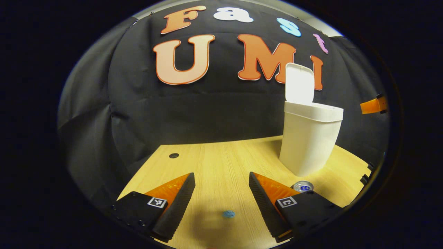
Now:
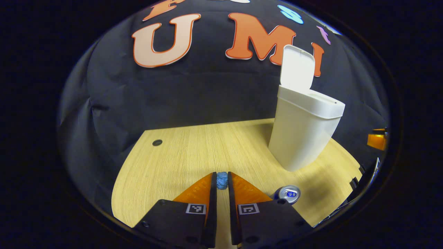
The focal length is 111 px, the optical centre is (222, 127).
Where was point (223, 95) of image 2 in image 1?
[237, 113]
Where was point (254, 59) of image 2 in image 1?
[262, 79]
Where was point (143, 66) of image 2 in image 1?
[165, 82]
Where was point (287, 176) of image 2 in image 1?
[298, 182]
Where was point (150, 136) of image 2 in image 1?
[166, 149]
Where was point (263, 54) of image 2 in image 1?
[270, 74]
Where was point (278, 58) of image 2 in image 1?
[282, 76]
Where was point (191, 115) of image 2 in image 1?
[208, 132]
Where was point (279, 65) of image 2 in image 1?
[283, 83]
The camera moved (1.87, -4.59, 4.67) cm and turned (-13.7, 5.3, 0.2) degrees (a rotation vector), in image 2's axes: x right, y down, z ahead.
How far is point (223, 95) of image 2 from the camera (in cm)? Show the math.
In image 1: (237, 113)
Lens distortion: too large to triangulate
Depth ≈ 50.0 cm
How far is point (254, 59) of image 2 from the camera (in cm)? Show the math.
In image 1: (262, 79)
Lens distortion: too large to triangulate
Depth ≈ 37.6 cm
